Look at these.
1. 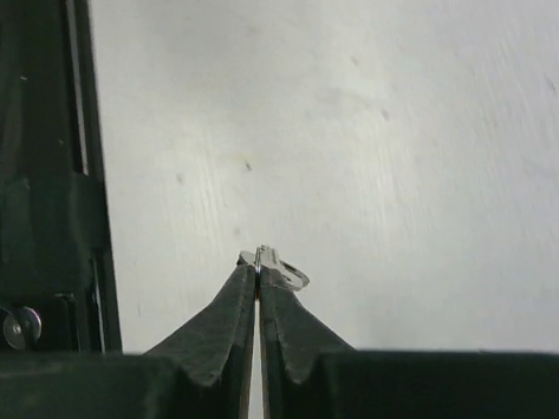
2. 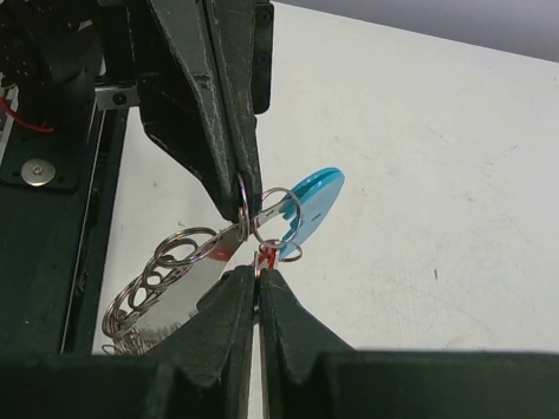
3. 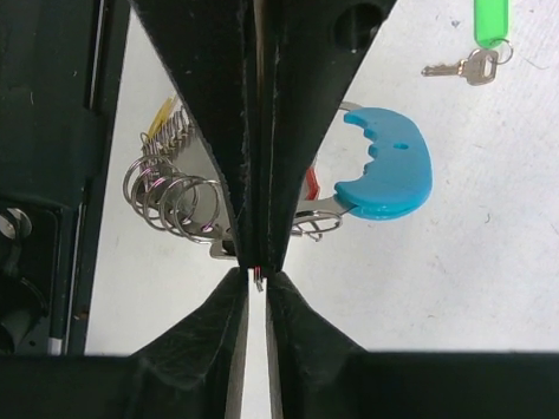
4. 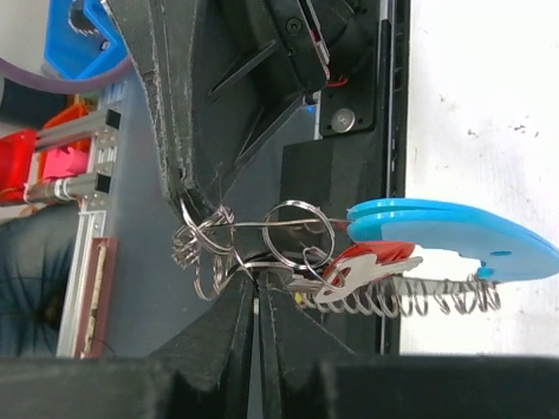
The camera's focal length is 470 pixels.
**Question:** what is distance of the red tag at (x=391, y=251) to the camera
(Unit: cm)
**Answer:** Approximately 15.2 cm.

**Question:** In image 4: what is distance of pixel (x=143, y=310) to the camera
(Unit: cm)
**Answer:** Approximately 68.5 cm.

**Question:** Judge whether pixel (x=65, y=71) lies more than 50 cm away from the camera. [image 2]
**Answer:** No.

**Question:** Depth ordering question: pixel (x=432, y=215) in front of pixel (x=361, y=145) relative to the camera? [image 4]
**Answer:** Yes.

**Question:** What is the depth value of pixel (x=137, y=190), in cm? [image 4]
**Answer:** Approximately 76.3 cm.

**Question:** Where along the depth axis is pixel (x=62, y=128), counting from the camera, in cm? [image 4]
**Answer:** Approximately 92.3 cm.

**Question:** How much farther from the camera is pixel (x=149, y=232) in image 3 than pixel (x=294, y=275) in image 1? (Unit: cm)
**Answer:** 8.5 cm.

